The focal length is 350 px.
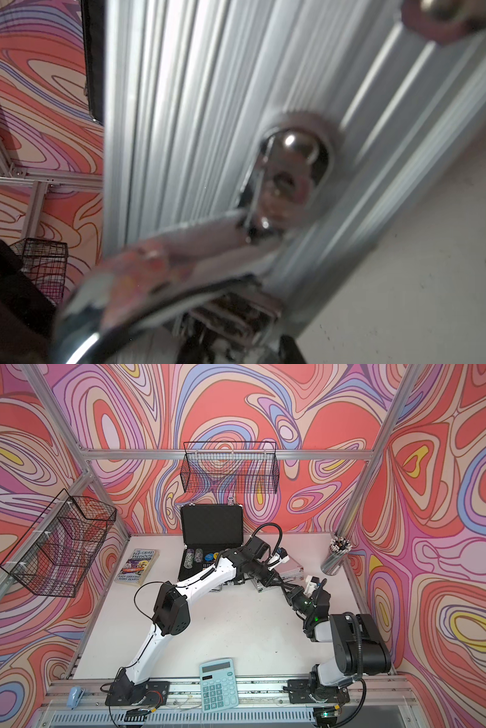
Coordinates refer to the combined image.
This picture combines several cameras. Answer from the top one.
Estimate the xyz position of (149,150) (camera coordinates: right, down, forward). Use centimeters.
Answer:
(-1.9, -0.6, 6.9)

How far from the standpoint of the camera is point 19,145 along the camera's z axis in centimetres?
81.1

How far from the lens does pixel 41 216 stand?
88.4 cm

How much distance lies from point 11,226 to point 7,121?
0.850 feet

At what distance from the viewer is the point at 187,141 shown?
0.215 feet

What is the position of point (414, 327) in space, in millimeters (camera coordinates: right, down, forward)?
(85, 67, 179)

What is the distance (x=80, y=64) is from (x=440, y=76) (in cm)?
67.4

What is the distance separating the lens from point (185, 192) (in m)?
0.073

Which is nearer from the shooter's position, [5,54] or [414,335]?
[414,335]

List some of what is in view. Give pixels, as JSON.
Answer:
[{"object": "latch", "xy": [229, 318]}]

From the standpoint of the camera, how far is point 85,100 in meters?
0.696

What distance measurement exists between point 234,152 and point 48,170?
3.254 feet

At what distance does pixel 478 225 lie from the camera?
15.0 cm

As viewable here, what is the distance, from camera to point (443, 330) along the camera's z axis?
0.538ft

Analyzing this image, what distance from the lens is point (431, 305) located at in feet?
0.558

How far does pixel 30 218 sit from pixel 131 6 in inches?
37.54

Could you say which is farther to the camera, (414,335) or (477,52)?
(414,335)

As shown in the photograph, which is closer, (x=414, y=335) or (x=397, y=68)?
(x=397, y=68)
